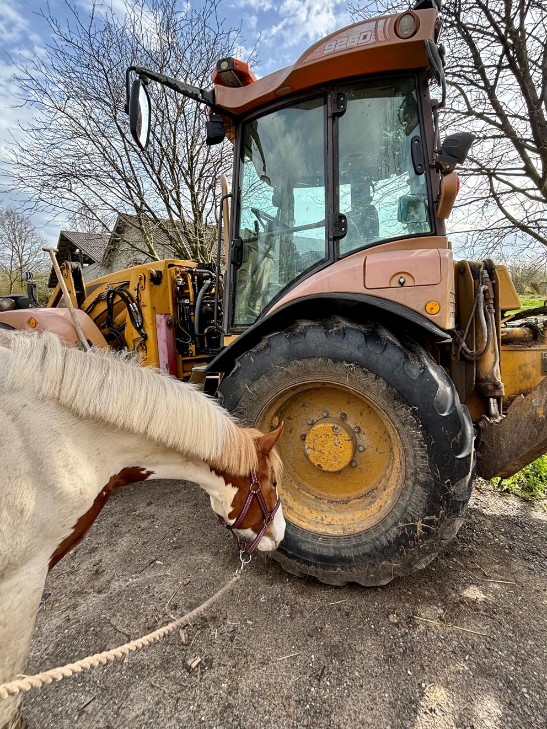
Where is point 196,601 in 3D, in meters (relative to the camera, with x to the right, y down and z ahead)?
(-0.39, 1.20, 1.98)

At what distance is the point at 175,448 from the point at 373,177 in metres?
1.82

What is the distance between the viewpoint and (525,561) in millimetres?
2112

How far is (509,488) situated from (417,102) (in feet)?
9.14

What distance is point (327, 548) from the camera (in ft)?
6.37

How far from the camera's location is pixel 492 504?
2.68m

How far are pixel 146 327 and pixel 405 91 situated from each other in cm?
269

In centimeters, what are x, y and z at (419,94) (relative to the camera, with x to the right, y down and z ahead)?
(83, -152, 197)

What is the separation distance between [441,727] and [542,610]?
809 mm

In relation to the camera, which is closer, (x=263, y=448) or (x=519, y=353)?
(x=263, y=448)

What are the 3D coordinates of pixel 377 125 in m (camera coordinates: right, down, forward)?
(0.61, -1.40, 2.07)

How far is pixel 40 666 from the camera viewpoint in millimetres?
1728

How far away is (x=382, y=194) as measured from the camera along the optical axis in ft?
6.90

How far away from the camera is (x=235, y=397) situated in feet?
6.73

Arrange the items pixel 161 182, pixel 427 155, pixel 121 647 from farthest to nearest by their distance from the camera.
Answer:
pixel 161 182 → pixel 427 155 → pixel 121 647

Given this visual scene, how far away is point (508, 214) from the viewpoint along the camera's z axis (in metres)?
5.96

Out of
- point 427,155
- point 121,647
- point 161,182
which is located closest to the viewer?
point 121,647

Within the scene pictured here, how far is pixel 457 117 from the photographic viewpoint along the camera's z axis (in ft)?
19.4

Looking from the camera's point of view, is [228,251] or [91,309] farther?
[91,309]

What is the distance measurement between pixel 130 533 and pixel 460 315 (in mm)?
2626

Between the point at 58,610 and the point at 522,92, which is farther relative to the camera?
the point at 522,92

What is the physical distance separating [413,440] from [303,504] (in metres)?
0.77

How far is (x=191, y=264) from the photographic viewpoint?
12.9 feet
